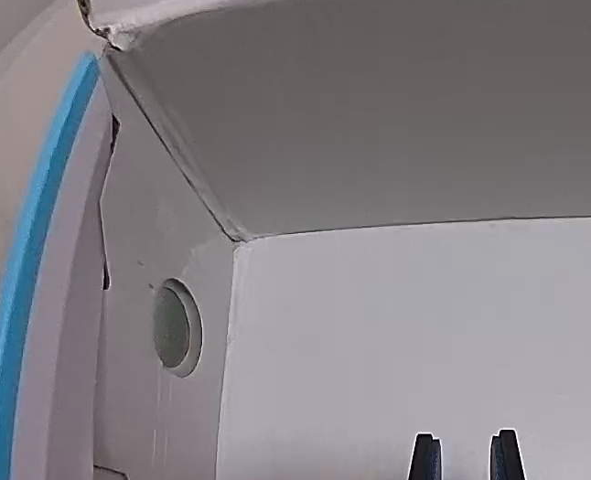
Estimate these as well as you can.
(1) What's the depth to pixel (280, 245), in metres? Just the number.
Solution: 0.243
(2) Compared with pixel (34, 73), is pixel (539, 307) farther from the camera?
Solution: No
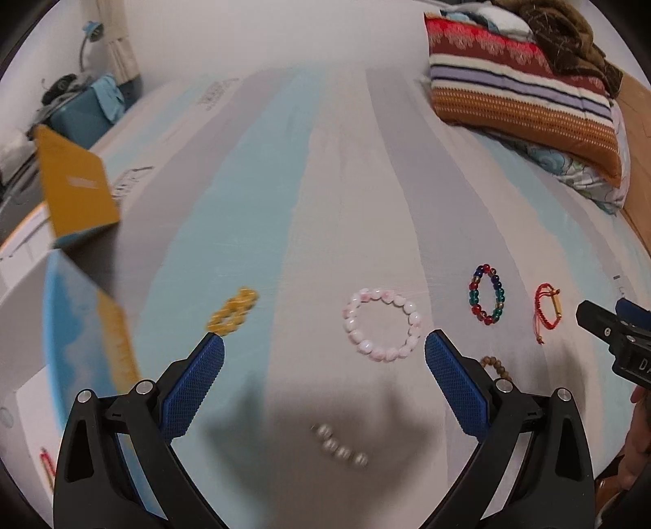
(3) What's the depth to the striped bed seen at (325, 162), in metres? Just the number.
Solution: 0.388
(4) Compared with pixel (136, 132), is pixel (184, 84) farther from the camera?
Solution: Yes
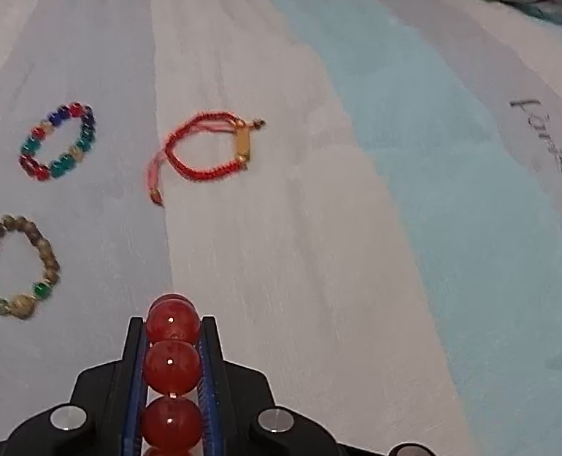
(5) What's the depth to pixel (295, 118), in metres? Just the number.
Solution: 0.336
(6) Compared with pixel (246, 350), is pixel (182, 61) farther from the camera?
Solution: Yes
